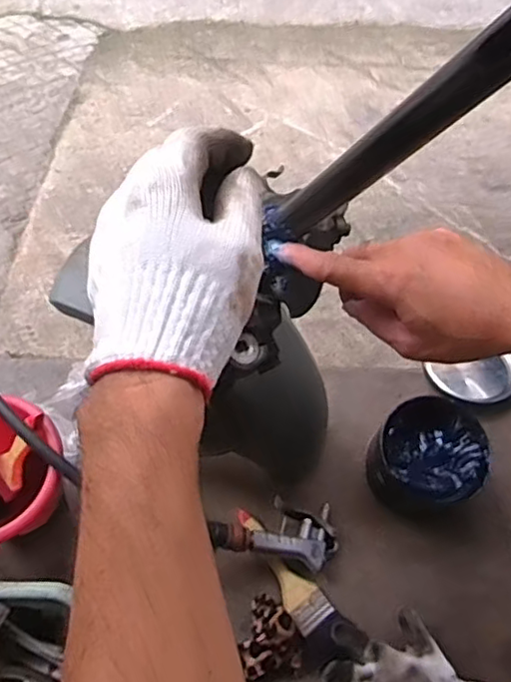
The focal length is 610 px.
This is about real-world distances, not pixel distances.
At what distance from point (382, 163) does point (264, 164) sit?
74.6 centimetres

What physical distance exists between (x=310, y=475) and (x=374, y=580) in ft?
0.456

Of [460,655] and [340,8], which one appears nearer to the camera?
[460,655]

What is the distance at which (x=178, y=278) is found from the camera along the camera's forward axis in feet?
0.855

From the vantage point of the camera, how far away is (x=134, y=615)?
22.4 centimetres

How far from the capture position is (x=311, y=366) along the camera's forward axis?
26.65 inches

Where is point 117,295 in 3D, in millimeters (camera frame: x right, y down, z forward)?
(-60, -20, 269)

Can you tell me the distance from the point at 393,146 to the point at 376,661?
572 mm

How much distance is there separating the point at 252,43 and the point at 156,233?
4.184ft

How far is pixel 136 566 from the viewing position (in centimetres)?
22.7

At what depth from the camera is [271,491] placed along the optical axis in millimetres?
735

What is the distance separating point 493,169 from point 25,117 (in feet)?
2.757

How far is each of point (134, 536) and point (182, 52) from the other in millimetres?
1294

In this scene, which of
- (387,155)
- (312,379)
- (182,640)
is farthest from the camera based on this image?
(312,379)

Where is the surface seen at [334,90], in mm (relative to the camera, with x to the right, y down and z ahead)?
(161, -507, 1221)

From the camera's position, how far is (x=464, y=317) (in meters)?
0.364

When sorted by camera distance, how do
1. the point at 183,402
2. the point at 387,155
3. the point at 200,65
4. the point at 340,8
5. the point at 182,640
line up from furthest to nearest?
1. the point at 340,8
2. the point at 200,65
3. the point at 387,155
4. the point at 183,402
5. the point at 182,640

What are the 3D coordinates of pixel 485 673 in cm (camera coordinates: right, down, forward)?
(25.5, 36.7, 68.5)

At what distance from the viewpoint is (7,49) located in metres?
1.256

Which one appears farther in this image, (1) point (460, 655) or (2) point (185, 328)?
(1) point (460, 655)

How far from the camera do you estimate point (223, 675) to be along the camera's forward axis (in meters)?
0.240

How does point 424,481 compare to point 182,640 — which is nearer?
point 182,640

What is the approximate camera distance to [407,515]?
0.750 meters
